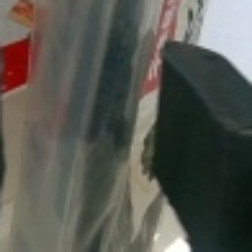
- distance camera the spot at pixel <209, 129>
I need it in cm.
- About 8.8 cm.
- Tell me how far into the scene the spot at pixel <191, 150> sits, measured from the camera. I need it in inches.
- About 3.8 in.
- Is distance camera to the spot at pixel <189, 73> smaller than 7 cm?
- No.
